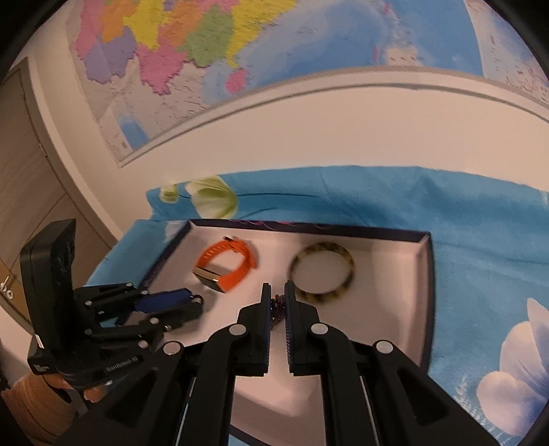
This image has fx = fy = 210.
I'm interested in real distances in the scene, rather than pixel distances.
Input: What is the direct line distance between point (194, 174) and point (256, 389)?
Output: It's about 35.5 centimeters.
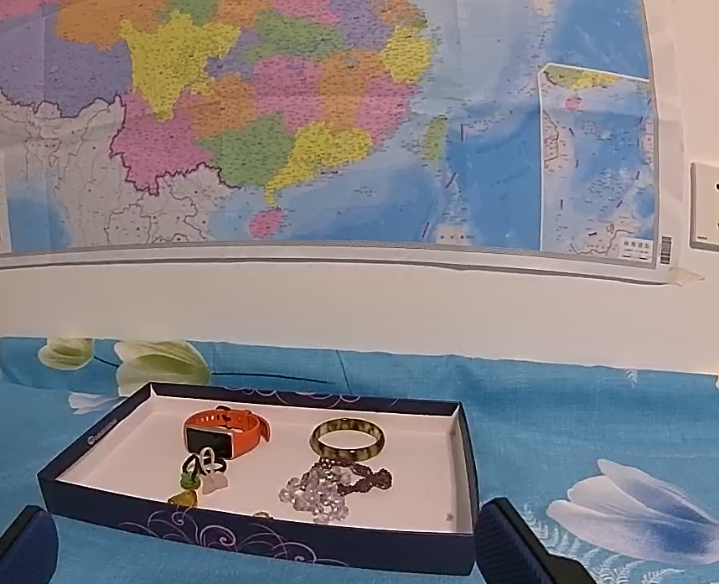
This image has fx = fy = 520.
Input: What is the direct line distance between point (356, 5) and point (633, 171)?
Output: It's about 31.6 centimeters.
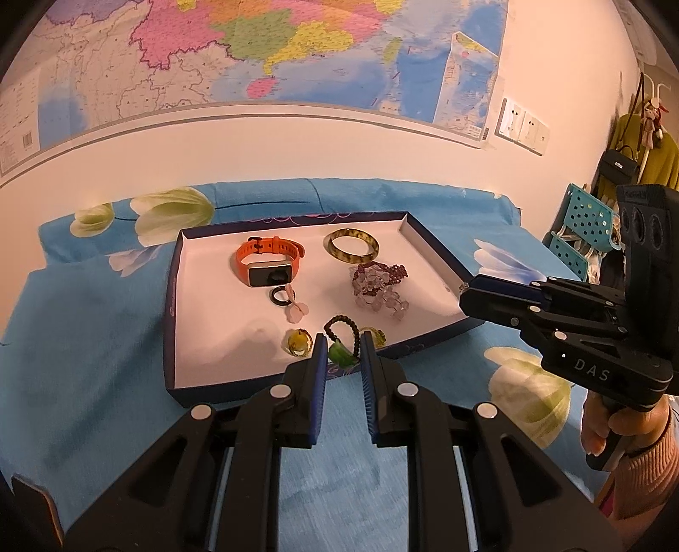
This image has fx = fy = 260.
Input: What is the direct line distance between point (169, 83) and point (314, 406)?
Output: It's about 35.7 centimeters.
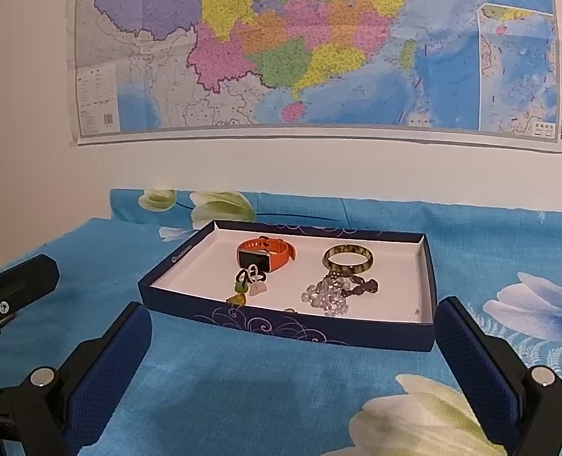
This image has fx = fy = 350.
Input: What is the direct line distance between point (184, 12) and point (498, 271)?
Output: It's about 61.2 centimeters.
